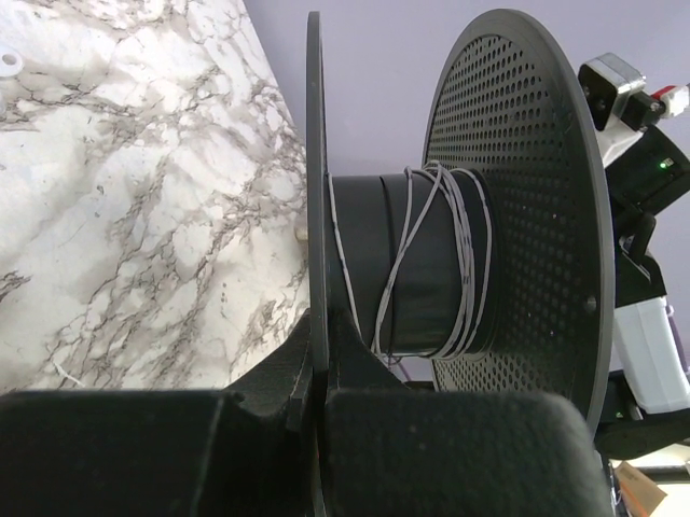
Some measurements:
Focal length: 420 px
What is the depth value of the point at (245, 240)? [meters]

I'd estimate 0.546m.

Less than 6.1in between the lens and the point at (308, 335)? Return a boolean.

true

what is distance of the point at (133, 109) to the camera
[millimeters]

It's roughly 426mm from the lens.

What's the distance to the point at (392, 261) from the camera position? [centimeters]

I'd estimate 14.7cm.

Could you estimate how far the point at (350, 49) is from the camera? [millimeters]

Approximately 734mm.

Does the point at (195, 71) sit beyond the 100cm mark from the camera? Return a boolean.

false

